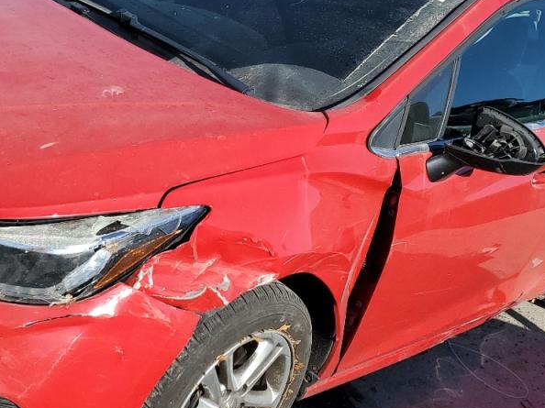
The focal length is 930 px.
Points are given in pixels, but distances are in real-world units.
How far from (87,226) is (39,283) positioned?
18cm

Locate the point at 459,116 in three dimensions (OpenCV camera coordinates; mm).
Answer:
(606, -284, 3123)

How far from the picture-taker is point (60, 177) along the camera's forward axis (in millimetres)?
2172

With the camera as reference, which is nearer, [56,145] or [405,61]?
[56,145]

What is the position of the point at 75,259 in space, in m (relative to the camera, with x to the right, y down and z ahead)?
(-0.45, 0.13, 2.12)

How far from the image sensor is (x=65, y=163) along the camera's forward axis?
221 cm

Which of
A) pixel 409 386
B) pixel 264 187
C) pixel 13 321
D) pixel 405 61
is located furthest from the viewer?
pixel 409 386

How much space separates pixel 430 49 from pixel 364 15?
0.90 feet

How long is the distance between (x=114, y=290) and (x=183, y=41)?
1115 millimetres

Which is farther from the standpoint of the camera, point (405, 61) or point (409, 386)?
point (409, 386)

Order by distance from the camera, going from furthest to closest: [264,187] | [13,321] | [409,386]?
[409,386] > [264,187] > [13,321]

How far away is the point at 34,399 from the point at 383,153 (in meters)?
1.28

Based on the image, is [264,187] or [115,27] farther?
[115,27]

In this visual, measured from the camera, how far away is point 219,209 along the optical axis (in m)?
2.34

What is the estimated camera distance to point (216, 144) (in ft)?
8.03

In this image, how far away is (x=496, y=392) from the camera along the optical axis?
422 centimetres

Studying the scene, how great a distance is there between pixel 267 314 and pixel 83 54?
0.94 meters

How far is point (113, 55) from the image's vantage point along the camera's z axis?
2797 mm

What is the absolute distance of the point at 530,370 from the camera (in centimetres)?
455

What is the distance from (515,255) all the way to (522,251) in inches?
2.2

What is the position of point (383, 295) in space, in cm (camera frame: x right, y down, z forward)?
(35, 30, 303)

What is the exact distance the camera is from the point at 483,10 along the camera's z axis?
3.18m

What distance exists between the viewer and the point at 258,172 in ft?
8.10
